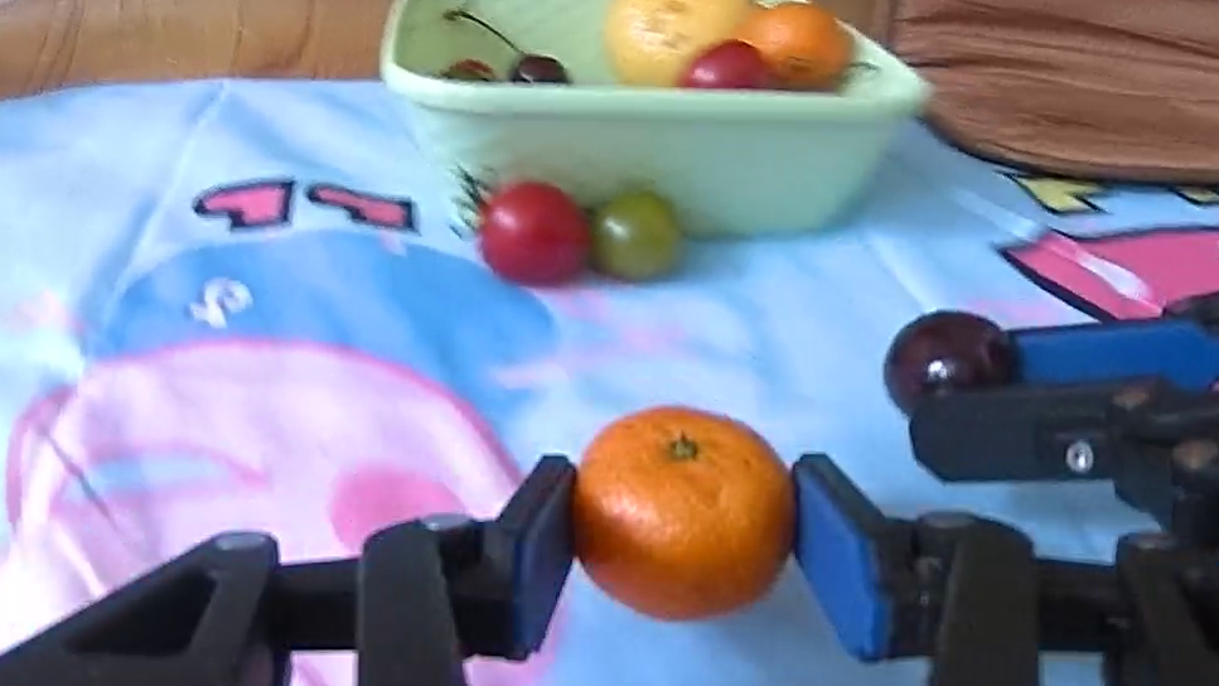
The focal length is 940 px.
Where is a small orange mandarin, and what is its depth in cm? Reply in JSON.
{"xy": [681, 513], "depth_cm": 13.6}
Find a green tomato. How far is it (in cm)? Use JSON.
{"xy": [637, 233], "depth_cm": 26.5}
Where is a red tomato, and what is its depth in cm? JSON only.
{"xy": [535, 230], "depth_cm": 25.4}
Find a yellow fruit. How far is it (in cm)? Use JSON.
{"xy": [675, 18], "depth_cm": 36.0}
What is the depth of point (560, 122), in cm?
25.6
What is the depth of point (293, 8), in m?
0.417
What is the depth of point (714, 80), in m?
0.292
